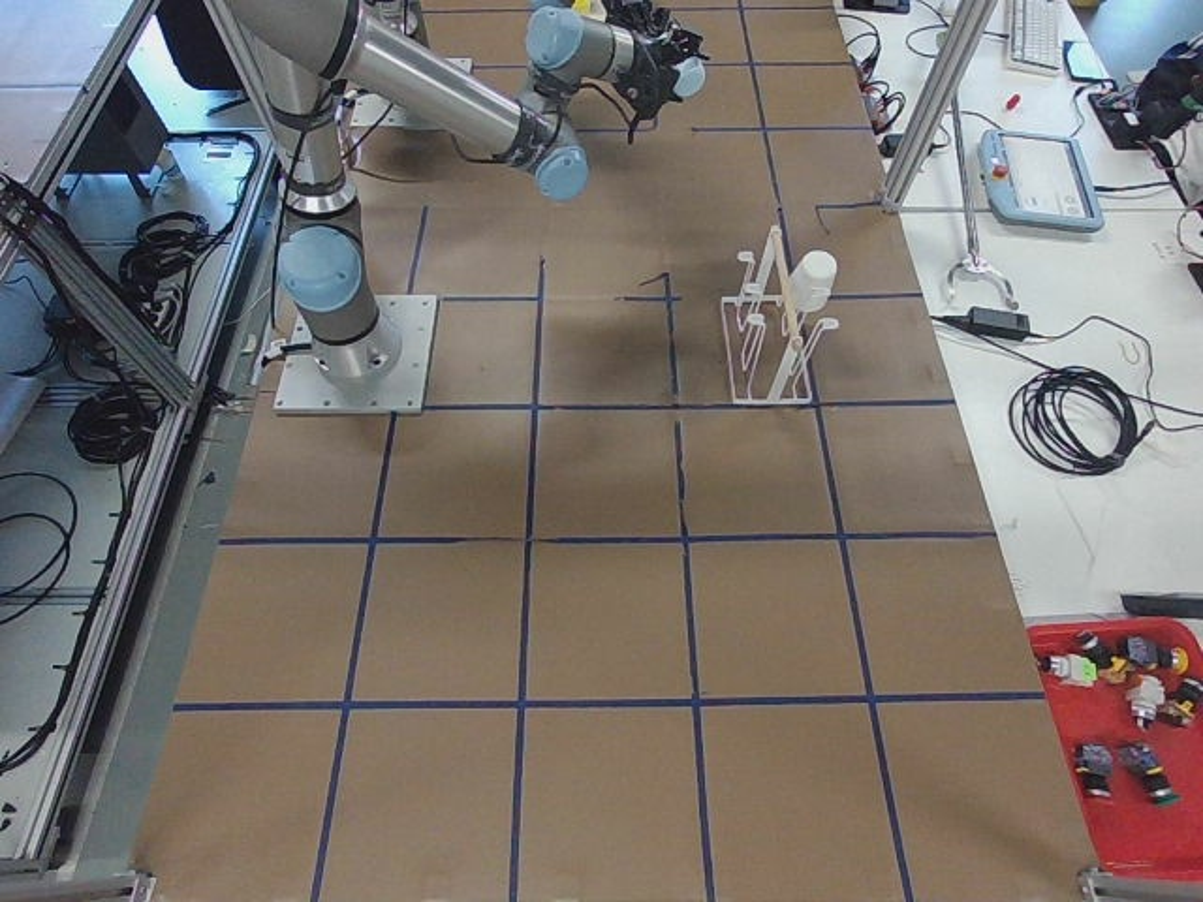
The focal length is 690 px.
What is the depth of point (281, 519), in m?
1.082
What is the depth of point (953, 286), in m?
1.406
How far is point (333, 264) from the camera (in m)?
1.028
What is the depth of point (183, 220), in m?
2.333
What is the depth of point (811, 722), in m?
0.929
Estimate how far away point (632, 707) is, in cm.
94.2
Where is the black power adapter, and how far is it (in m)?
(1006, 324), 1.339 m
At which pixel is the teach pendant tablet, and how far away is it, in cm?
(1044, 181), 152.4 cm
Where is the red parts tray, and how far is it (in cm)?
(1126, 692), 100.1 cm
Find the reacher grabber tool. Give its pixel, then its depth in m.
(974, 265), 1.412 m
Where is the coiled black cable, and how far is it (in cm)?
(1072, 418), 123.8 cm
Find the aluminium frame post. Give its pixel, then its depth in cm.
(965, 36), 109.9 cm
